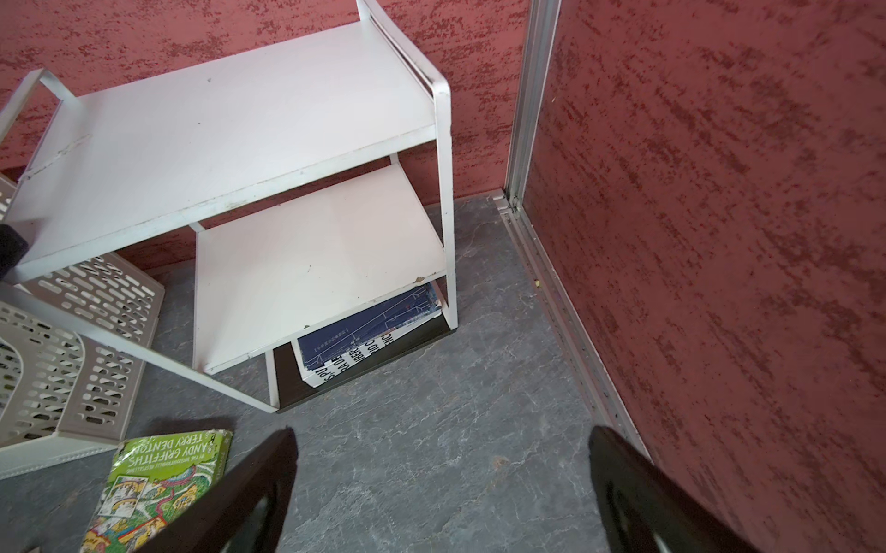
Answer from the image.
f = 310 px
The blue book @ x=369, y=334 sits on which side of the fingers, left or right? left
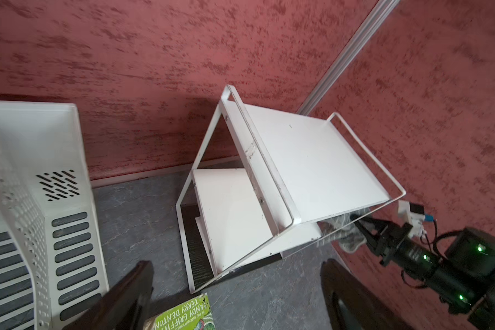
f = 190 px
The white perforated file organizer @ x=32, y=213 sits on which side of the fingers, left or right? left
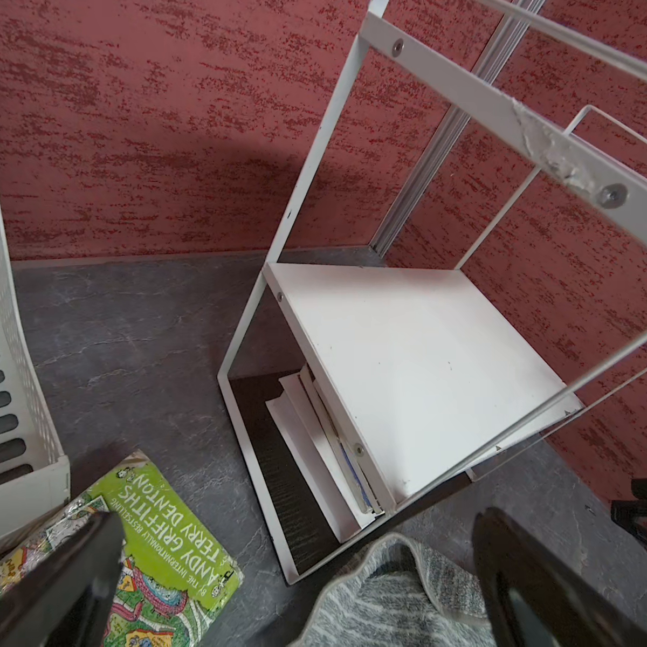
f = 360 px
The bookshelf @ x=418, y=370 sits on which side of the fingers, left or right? right
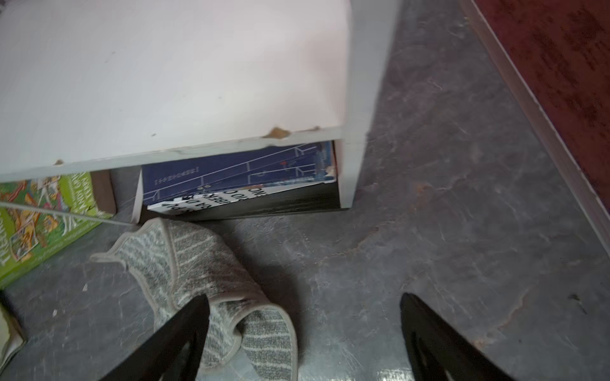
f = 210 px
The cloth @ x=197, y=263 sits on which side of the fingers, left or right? left
